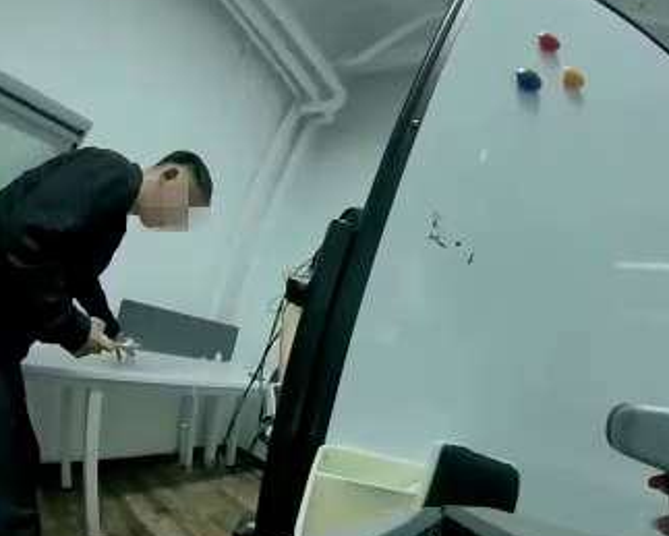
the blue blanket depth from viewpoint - no blue blanket in this image
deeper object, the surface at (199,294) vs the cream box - the surface at (199,294)
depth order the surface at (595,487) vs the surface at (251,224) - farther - the surface at (251,224)
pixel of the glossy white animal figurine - no glossy white animal figurine in view
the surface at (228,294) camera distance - 87.9 in
